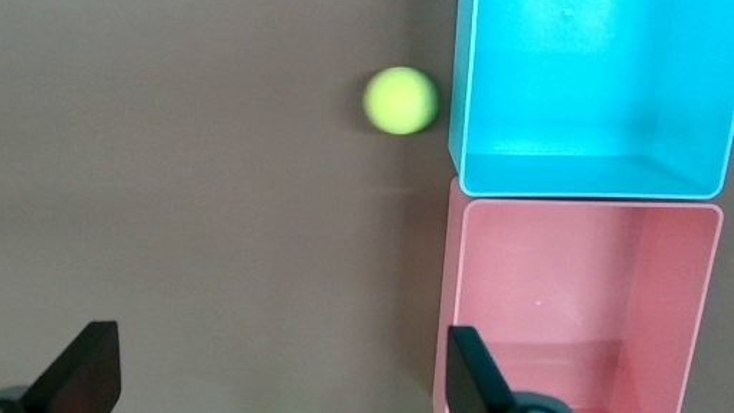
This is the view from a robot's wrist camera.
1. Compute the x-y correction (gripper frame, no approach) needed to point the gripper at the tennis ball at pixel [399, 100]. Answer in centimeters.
8.8cm right and 4.9cm up
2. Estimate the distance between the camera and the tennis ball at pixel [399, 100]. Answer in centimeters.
54.7cm
